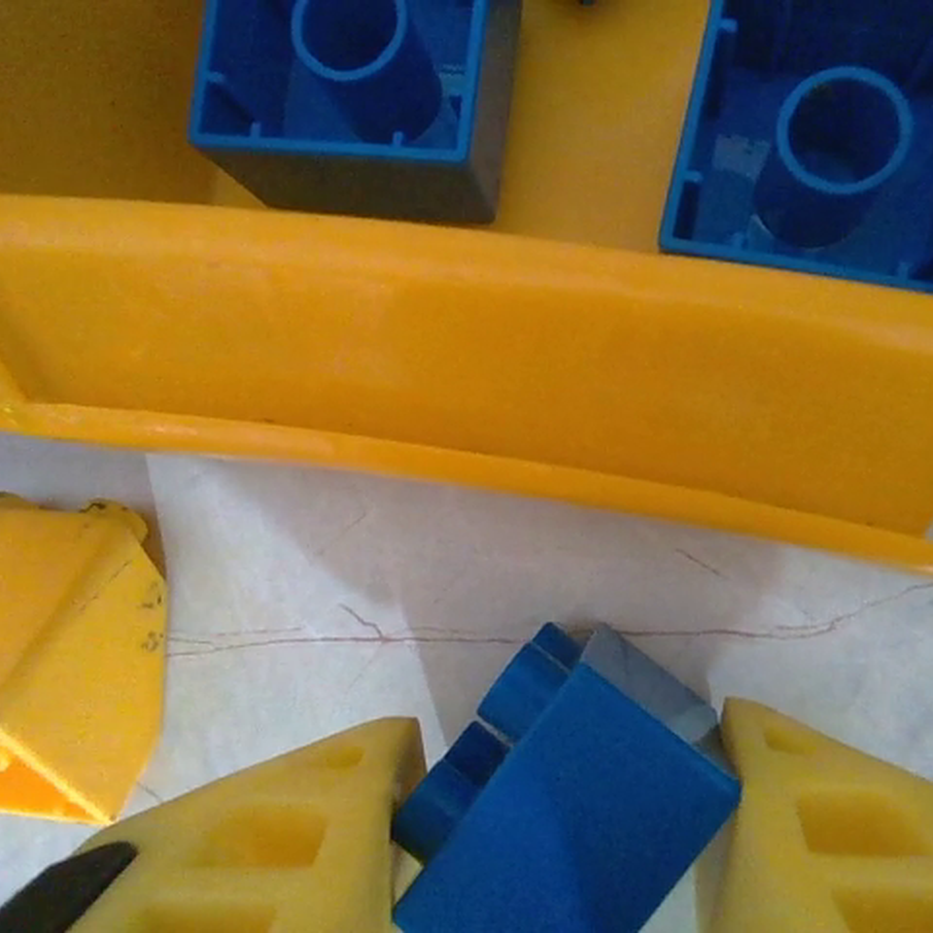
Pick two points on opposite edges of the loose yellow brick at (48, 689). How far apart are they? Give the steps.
Real size ≈ 4.1 cm
Opposite edges: (48, 508), (48, 817)
Size in the image = 817 - 508 = 309 px
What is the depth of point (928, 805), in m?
0.066
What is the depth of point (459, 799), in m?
0.074
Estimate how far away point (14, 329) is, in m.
0.070
